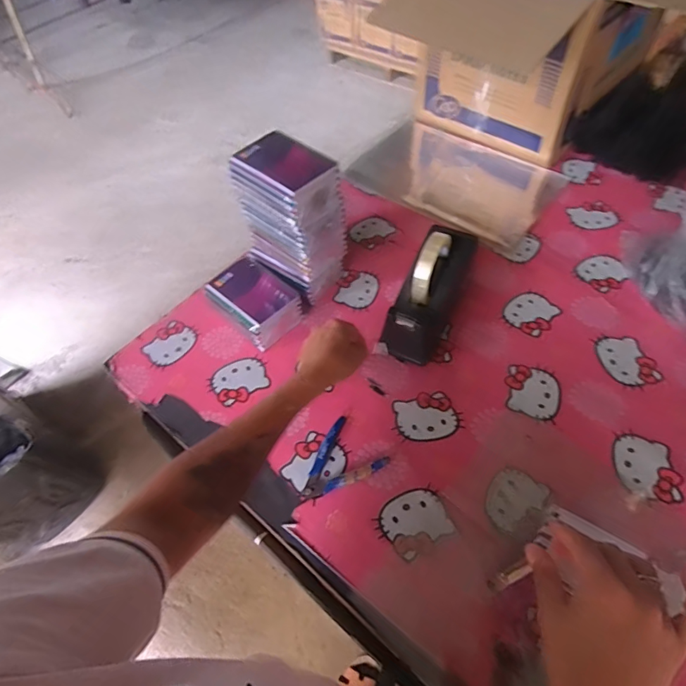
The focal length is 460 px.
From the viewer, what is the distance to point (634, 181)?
2.929ft

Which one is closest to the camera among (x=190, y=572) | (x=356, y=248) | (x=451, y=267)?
(x=451, y=267)

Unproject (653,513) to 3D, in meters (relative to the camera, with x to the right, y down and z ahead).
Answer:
(0.365, 0.200, 0.538)

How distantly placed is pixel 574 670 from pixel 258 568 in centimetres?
129.4

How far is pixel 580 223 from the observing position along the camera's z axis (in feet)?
2.74

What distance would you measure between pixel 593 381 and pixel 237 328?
1.760 ft

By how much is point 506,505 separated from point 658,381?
0.959ft

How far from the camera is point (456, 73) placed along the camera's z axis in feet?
3.12

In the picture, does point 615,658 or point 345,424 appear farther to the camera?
point 345,424

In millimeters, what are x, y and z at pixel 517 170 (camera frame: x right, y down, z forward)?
(366, -363, 964)

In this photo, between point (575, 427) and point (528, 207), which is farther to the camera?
point (528, 207)

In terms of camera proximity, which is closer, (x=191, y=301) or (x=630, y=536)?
(x=630, y=536)

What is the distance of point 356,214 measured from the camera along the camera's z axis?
2.900ft

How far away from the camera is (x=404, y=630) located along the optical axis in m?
0.48

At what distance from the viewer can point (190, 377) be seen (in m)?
0.70

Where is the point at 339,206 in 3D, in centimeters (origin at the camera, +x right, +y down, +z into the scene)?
(-0.6, -19.7, 66.1)

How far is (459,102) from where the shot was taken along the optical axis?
987 millimetres

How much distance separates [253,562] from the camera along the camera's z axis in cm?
141.7

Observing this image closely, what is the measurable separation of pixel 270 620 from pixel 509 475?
990 mm

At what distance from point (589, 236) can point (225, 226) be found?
164.7 cm

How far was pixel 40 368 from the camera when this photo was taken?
1.90 m

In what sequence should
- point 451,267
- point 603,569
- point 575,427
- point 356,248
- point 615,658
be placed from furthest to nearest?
point 356,248 → point 451,267 → point 575,427 → point 603,569 → point 615,658

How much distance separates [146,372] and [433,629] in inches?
20.74
